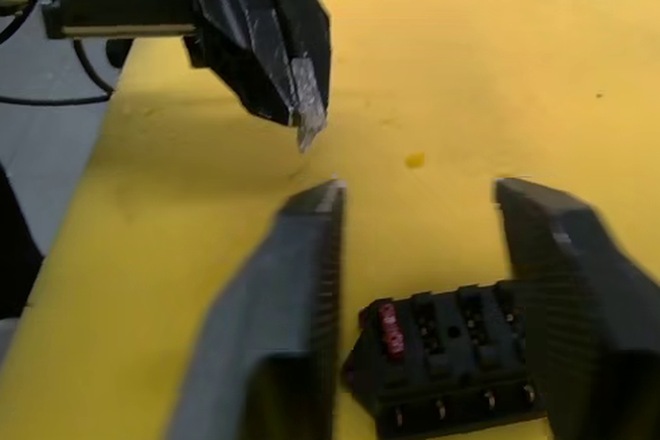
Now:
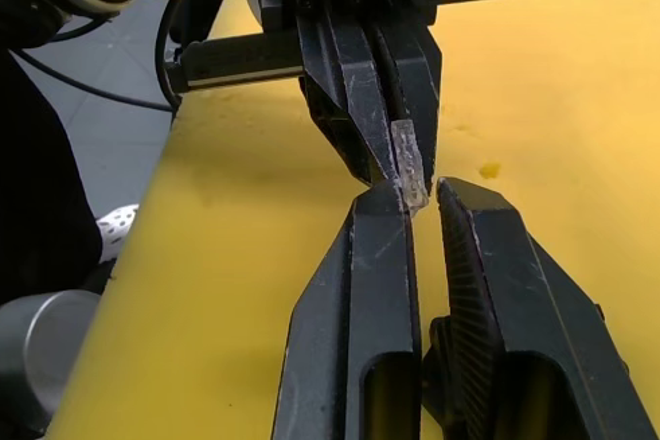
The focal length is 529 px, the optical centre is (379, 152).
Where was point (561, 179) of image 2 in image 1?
[481, 160]
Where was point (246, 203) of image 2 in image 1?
[172, 210]
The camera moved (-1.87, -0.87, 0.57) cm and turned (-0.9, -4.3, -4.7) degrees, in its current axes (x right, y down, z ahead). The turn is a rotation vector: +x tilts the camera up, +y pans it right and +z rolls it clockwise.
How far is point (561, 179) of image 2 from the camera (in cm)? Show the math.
Match in image 1: (481, 160)
Lens distortion: small
With the camera's turn undone = (481, 160) rotated by (0.9, 4.3, 4.7) degrees = (522, 162)
Shift in x = 522 - 561 = -39 px
Pixels from centre = 522 - 379 = 143 px
Depth = (focal length · move right - pixels from centre · move ahead) / shift = (529 · (-1.87) - 143 · 0.57) / (-39) = (-989.23 - 81.51) / (-39) = -1070.74 / (-39) = 27.5 cm
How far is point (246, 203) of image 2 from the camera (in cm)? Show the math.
Match in image 1: (172, 210)
Lens distortion: small
With the camera's turn undone = (172, 210) rotated by (0.9, 4.3, 4.7) degrees = (213, 185)
Shift in x = 213 - 246 = -33 px
Pixels from centre = 213 - 379 = -166 px
Depth = (focal length · move right - pixels from centre · move ahead) / shift = (529 · (-1.87) - (-166) · 0.57) / (-33) = (-989.23 - (-94.62)) / (-33) = -894.61 / (-33) = 27.1 cm
